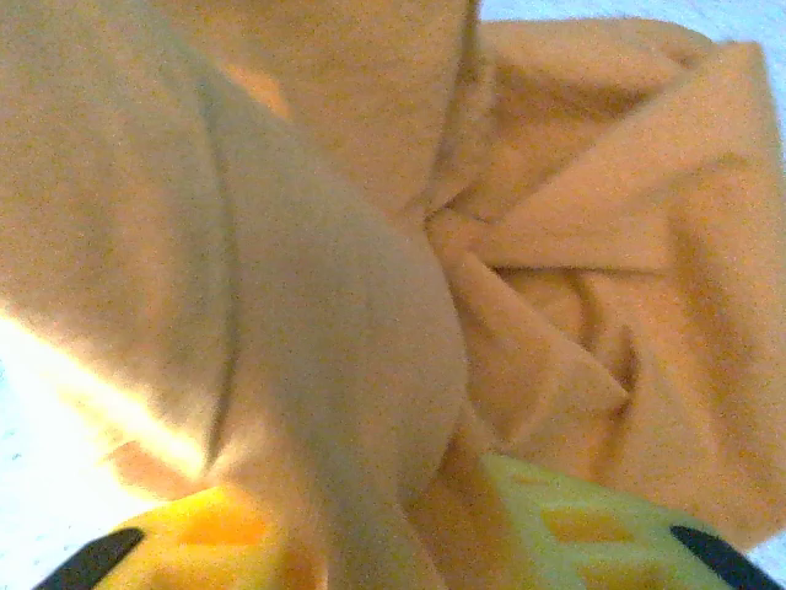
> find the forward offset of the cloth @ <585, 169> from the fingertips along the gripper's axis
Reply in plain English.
The cloth @ <585, 169> lies ahead of the gripper tips, along the gripper axis, by 9.7 cm.
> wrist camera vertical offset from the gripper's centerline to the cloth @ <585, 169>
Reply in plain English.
The up/down offset of the cloth @ <585, 169> from the tool axis, in the tool frame, is 4.0 cm up.
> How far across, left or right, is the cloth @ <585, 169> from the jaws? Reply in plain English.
The left/right displacement of the cloth @ <585, 169> relative to the tool tip is 6.2 cm right.
